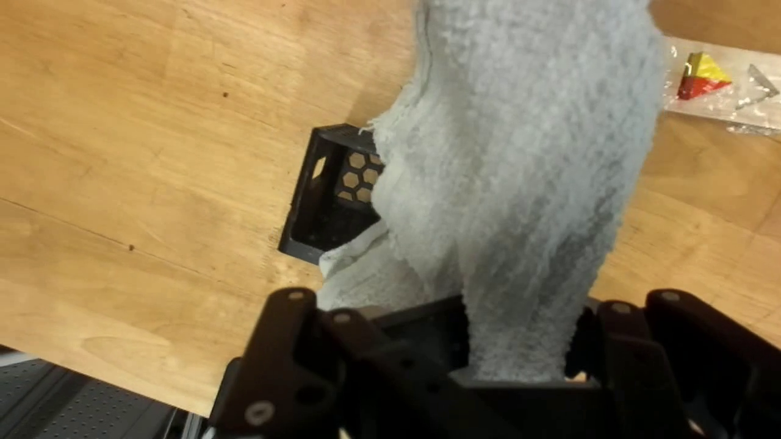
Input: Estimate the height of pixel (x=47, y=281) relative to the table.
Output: 0 mm
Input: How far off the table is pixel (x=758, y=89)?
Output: 16 mm
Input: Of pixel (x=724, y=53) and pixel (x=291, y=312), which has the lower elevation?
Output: pixel (x=724, y=53)
